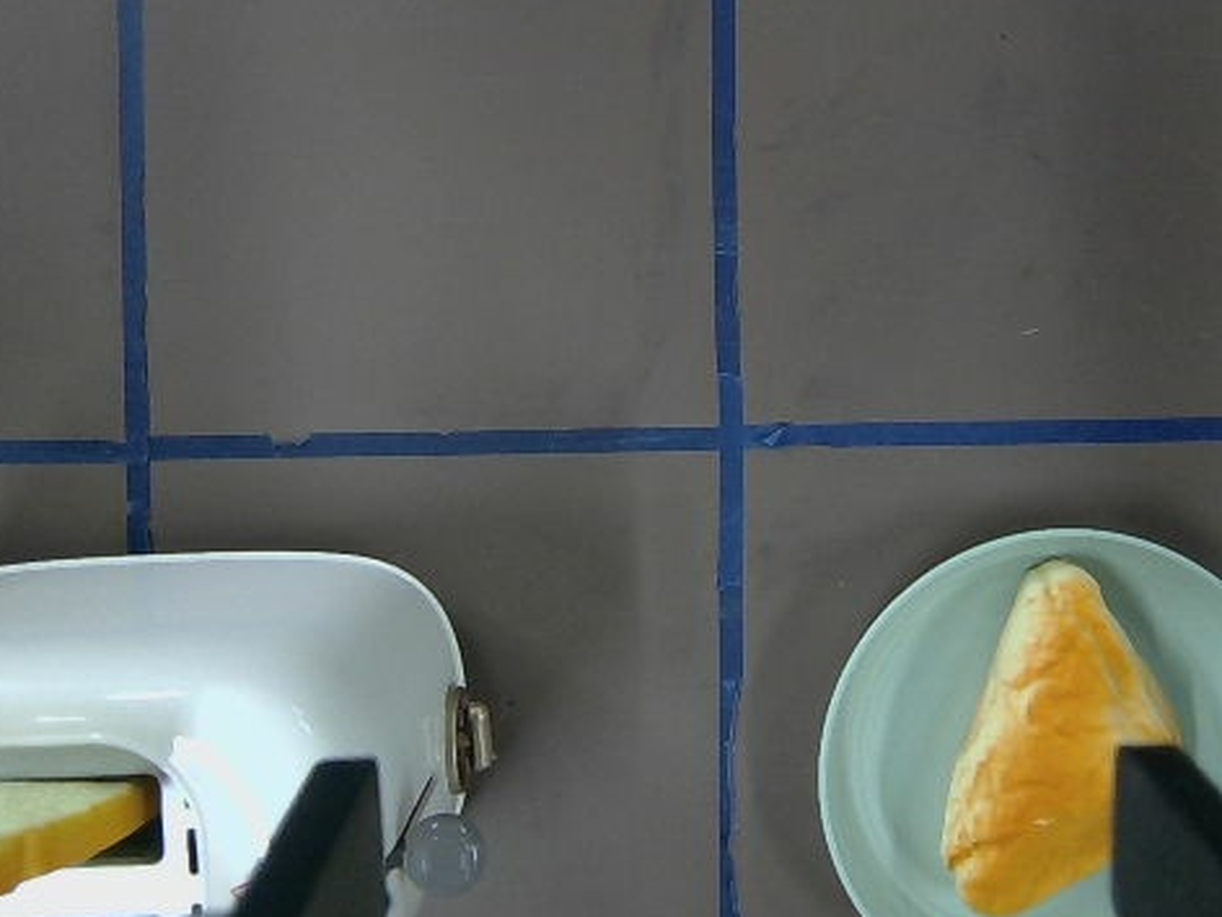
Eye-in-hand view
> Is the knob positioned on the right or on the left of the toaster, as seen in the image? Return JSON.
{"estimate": "right"}
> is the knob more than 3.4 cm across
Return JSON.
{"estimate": false}
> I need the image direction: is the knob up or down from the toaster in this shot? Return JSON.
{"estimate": "down"}
